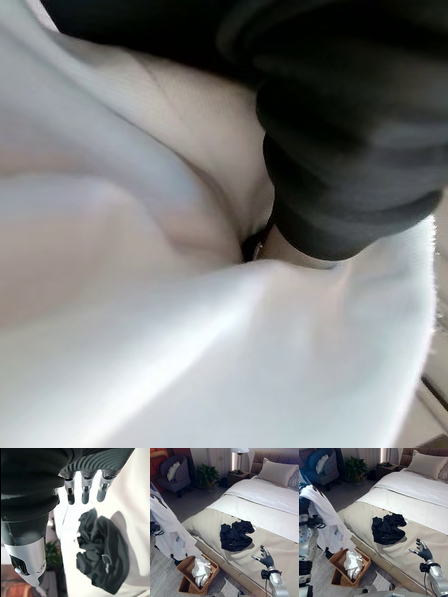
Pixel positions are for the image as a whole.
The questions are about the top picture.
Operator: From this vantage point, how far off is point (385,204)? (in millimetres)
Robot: 85 millimetres
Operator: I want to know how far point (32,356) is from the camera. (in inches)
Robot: 3.0 inches
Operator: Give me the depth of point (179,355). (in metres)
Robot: 0.088 metres
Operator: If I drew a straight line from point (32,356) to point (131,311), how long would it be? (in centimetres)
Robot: 2.9 centimetres
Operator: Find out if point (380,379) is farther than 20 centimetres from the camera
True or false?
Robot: false
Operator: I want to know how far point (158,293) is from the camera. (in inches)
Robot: 3.7 inches
